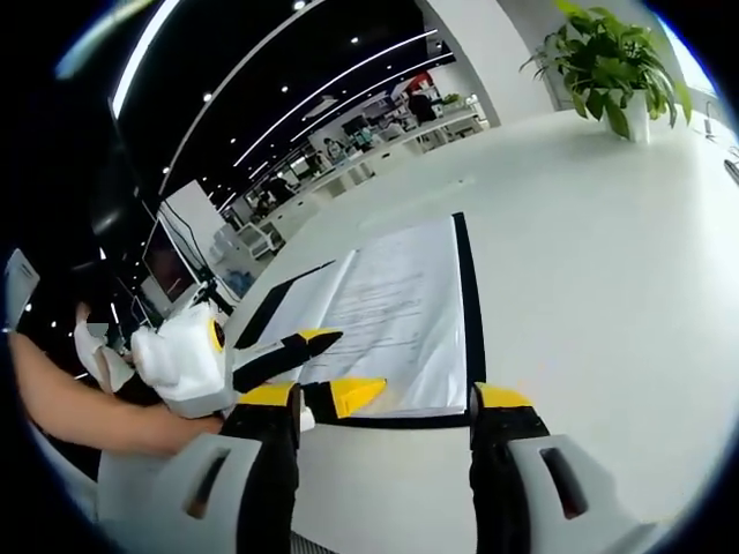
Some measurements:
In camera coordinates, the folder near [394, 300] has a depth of 274 mm.
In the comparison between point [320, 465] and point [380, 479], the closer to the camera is point [380, 479].
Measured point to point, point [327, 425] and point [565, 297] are 242 mm apart.
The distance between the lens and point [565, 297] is 164 mm.
